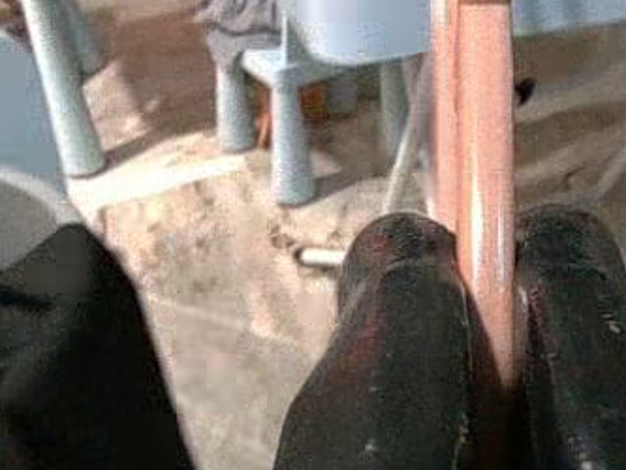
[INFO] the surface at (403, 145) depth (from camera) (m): 0.880
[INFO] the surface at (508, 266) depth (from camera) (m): 0.080
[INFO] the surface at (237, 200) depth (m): 1.498
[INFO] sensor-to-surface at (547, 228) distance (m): 0.084
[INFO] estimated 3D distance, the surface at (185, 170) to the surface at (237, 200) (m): 0.164
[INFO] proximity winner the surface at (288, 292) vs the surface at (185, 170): surface at (288, 292)
